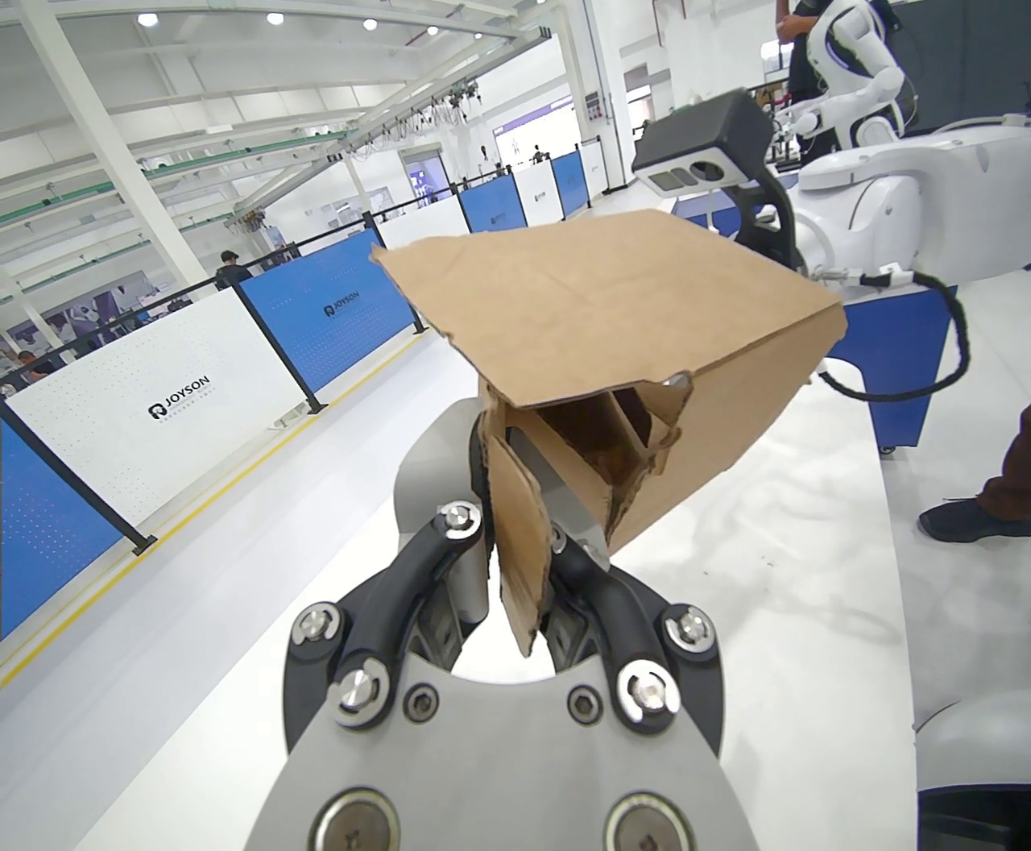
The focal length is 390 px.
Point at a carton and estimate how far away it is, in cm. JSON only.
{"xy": [642, 346], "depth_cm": 8.6}
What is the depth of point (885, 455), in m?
1.105
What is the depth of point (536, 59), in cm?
517.9
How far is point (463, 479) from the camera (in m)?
0.105
